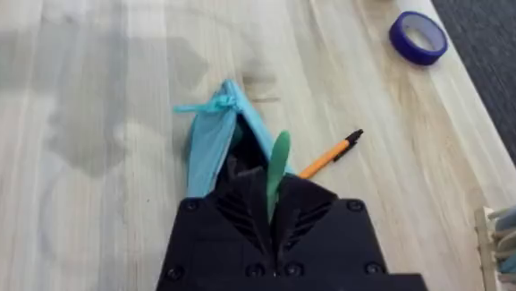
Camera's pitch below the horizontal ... 58°
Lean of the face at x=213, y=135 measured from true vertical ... 24°
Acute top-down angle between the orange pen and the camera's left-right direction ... 40°
